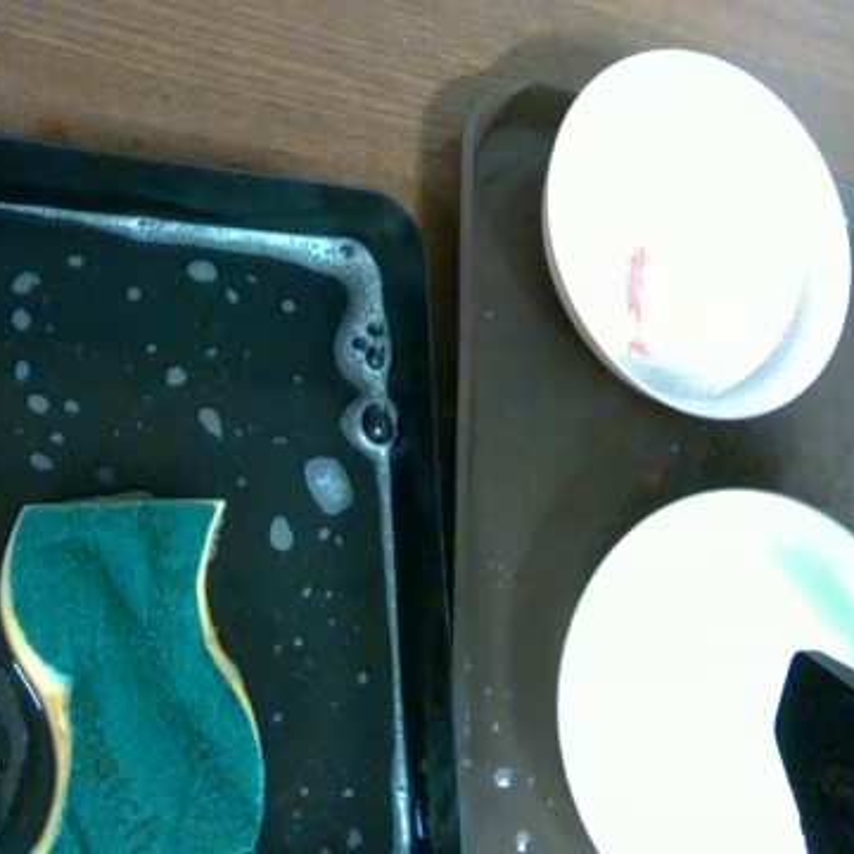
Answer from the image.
[request] Would a sideways shift to the camera's left take the gripper toward or away from the sponge?
a. toward
b. away from
[reply] a.
[request] From the wrist camera's view, on which side of the gripper, left or right, could another object sit while sharing the sponge's side?
a. right
b. left
[reply] b.
